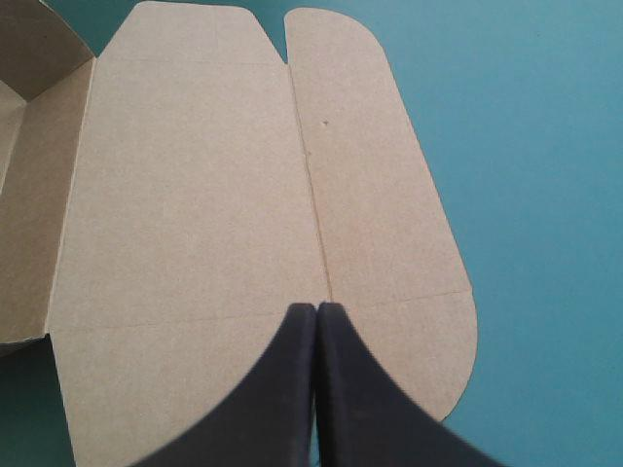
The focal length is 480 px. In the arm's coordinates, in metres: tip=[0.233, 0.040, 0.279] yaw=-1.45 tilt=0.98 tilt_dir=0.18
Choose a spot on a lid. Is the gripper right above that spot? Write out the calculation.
Lid: at (196, 175)
Spot straight below the gripper: (339, 462)
Gap right in the image: about -0.112 m
Gap up in the image: about 0.205 m
Image right, in the arm's axes = (cos(yaw), sin(yaw)) = (cos(-1.45), sin(-1.45)) = (0.121, -0.993)
Image up, in the arm's axes = (-sin(yaw), cos(yaw)) = (0.993, 0.121)
Move = gap right * image right + gap up * image up = -0.112 * (0.121, -0.993) + 0.205 * (0.993, 0.121) = (0.190, 0.136) m
Target = tip + move = (0.233, 0.040) + (0.190, 0.136) = (0.423, 0.176) m
Length of the move = sqrt(0.190^2 + 0.136^2) = 0.234 m
Lined up (within 0.02 m)? 0.234 >= 0.02, so no
